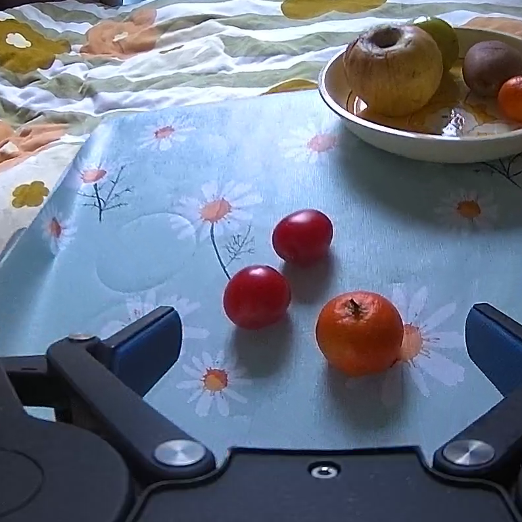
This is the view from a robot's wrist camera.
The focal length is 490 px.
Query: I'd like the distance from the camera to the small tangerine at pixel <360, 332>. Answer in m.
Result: 0.202m
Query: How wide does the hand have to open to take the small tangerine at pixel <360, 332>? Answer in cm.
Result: 3.9cm
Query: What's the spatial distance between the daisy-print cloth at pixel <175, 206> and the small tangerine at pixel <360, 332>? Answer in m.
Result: 0.181m
